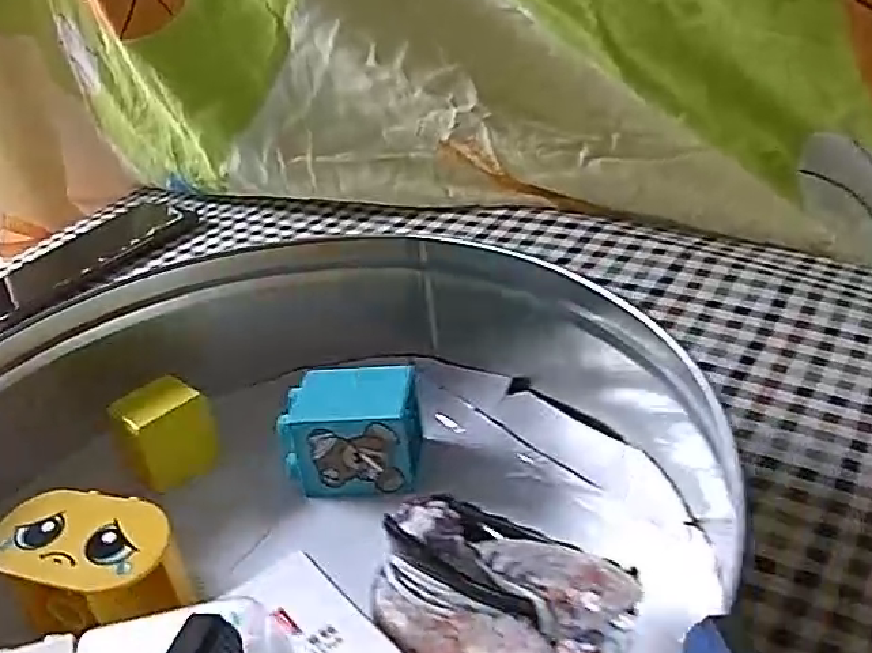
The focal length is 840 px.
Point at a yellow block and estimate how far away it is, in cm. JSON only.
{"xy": [165, 422], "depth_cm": 27.6}
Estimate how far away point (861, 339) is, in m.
0.331
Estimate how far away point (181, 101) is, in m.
0.488
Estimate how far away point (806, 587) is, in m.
0.229
